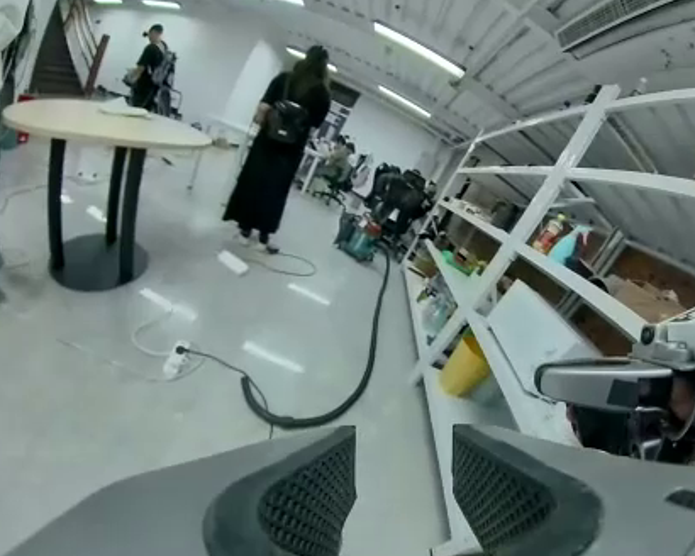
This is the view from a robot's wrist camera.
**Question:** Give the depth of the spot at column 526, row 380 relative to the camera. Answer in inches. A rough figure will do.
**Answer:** 27 inches, roughly.

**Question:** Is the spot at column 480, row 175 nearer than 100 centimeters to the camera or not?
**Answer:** no

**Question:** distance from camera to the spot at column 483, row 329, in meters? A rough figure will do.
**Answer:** Around 1.07 meters.

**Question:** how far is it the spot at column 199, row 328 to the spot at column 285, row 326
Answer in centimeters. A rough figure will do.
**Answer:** Straight line: 47 centimeters.

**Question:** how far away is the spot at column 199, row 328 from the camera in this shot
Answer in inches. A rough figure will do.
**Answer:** Depth: 48 inches.

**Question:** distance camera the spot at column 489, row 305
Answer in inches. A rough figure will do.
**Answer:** Close to 48 inches.

